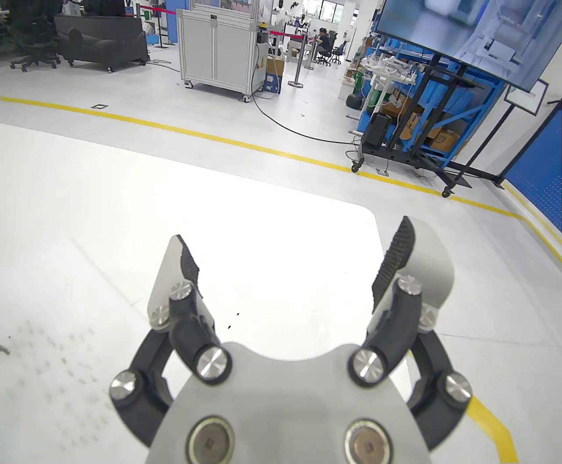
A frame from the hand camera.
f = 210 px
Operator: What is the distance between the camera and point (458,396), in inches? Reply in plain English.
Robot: From the lens, point (458,396) is about 2.2 inches away.
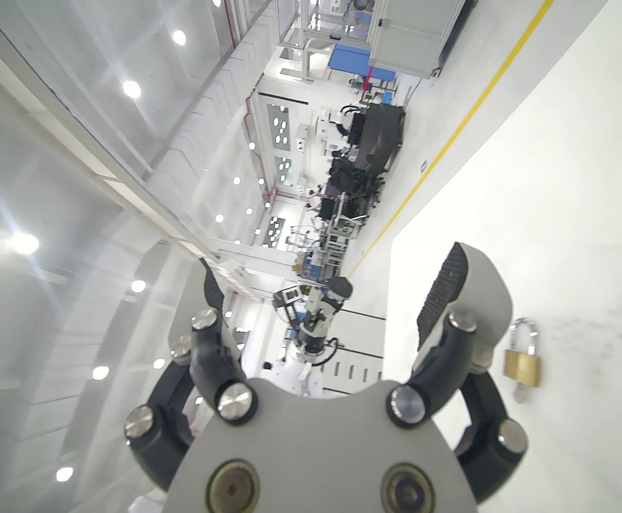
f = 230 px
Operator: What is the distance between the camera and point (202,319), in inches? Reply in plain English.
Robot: From the lens, point (202,319) is about 3.2 inches away.
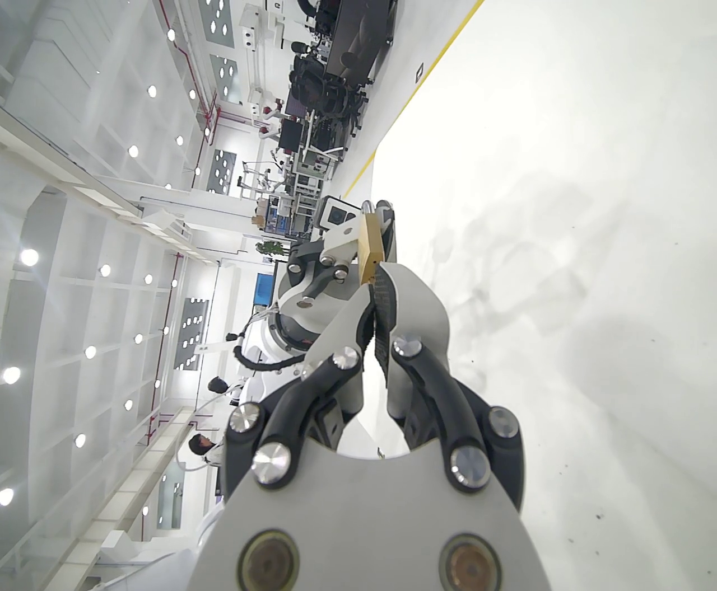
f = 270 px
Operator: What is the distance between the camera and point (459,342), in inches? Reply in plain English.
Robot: From the lens, point (459,342) is about 10.2 inches away.
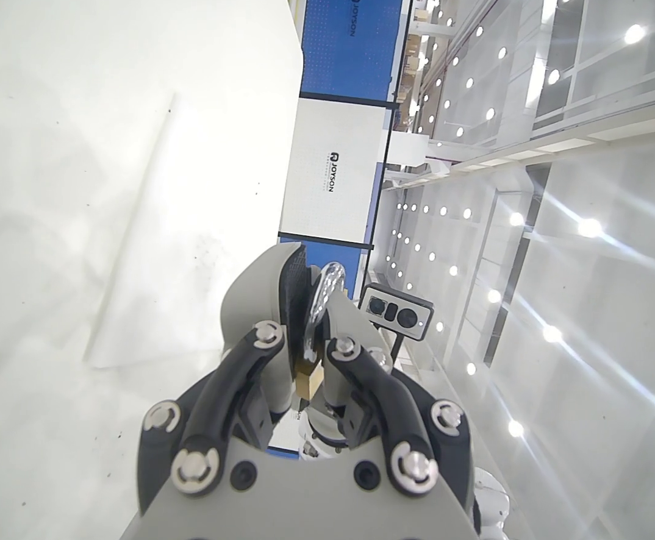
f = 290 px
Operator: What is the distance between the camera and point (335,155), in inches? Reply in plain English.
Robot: From the lens, point (335,155) is about 118.9 inches away.
